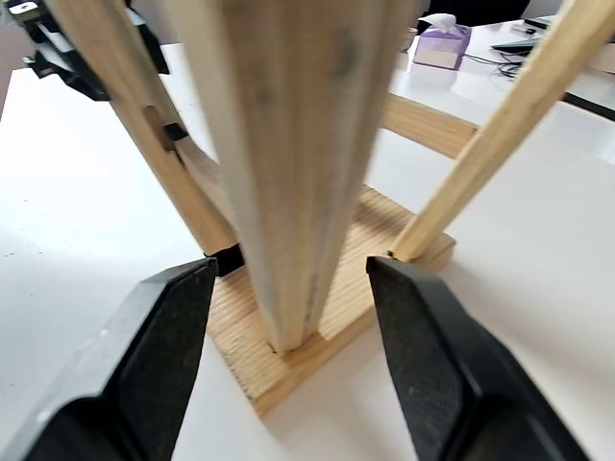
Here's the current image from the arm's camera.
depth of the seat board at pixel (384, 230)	26.7 centimetres
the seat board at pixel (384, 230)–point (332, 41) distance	22.7 centimetres
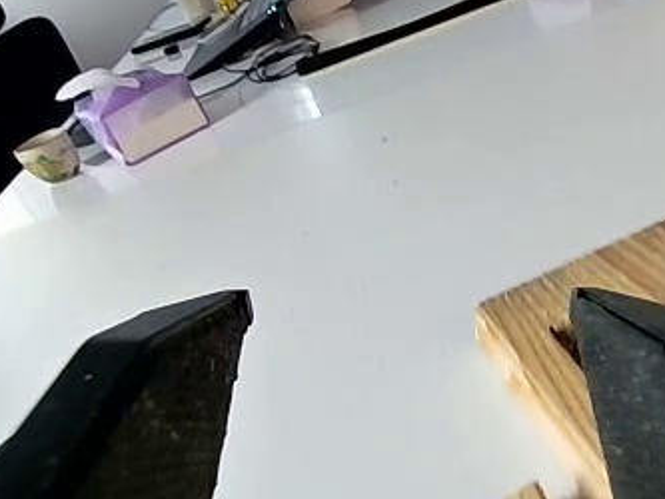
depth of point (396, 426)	23.9 centimetres
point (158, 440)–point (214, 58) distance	83.2 centimetres
